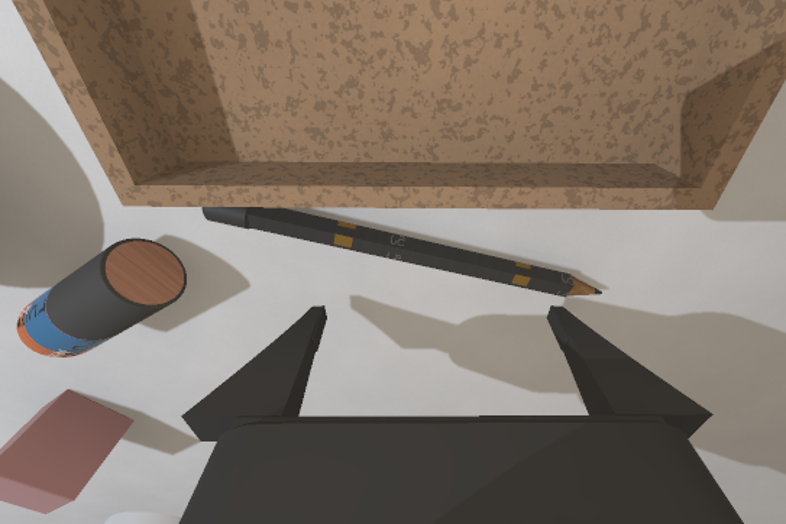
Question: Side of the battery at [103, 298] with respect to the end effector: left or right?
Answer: The answer is left.

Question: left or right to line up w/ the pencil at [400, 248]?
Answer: Left, I think.

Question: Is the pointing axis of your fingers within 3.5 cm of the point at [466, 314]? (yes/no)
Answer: Yes

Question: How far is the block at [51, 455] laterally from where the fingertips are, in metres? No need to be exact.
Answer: Just about 0.18 m to the left.

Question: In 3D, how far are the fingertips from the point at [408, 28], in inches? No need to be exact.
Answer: The point at [408, 28] is 4 in away.

